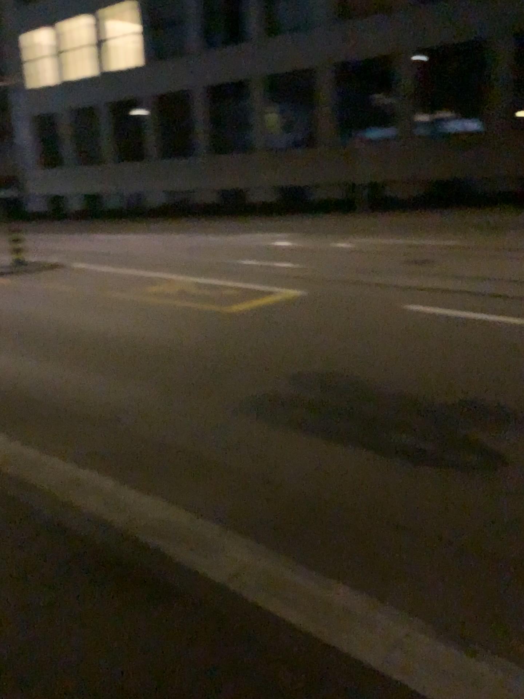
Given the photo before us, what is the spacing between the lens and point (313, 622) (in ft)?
7.10

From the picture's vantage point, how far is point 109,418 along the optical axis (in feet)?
14.5

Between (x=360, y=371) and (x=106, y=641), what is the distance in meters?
3.07

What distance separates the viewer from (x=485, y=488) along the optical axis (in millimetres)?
3203

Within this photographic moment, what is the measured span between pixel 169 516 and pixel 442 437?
5.81 ft

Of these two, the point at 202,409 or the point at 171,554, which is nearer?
the point at 171,554

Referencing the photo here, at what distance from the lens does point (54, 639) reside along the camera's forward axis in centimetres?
210

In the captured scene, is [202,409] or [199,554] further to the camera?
[202,409]

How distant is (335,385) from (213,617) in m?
2.56

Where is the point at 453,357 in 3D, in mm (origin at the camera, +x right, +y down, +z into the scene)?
(1571, 130, 4793)

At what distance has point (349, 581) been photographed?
8.28ft

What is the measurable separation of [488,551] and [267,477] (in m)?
1.25

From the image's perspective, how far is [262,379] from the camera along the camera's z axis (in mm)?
4801

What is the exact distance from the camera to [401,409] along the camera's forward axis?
13.4 feet

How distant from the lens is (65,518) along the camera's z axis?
2.92m

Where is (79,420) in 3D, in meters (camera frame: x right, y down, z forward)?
(-1.35, 0.58, 4.35)

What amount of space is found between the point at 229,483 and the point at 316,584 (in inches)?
43.6

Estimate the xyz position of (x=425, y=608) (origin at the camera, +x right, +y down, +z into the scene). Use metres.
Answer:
(0.65, 1.05, 2.31)

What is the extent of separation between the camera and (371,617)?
86.6 inches

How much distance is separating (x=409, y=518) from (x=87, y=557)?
5.04ft
